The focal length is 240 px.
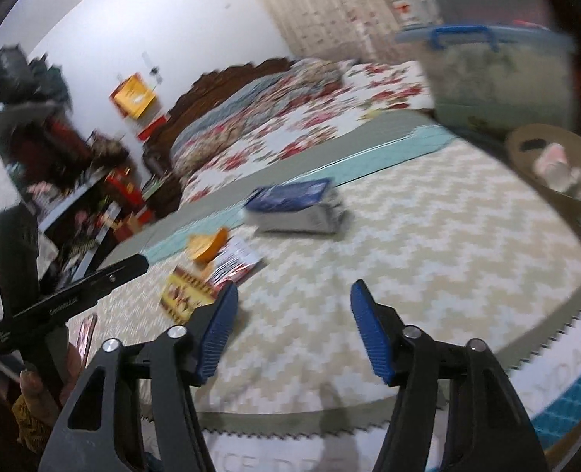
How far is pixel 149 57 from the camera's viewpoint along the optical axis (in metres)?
1.54

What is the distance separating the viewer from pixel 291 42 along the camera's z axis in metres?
1.83

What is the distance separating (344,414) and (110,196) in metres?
2.32

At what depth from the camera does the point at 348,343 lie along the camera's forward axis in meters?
0.16

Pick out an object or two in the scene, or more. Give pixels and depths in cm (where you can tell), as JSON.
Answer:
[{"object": "phone", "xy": [87, 334]}, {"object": "snack box", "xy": [185, 292], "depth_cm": 24.4}, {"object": "tan trash bin", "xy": [553, 163]}]

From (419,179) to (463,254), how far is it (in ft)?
0.43

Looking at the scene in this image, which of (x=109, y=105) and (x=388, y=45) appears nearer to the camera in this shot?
(x=388, y=45)

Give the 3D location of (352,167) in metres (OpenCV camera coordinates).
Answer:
(0.099, -0.109, 0.360)

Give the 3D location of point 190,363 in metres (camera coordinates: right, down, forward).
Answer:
(-0.033, 0.042, 0.066)

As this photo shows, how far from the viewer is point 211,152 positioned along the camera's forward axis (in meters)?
1.36

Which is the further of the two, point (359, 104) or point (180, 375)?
point (359, 104)

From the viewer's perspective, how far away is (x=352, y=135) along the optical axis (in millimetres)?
466

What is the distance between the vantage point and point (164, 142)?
2.00 meters

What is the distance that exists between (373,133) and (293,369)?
0.44m

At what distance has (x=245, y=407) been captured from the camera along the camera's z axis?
0.509 feet

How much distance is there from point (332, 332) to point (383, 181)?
20.9cm

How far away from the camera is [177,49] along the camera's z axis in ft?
5.27

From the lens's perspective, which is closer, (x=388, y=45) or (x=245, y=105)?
(x=388, y=45)
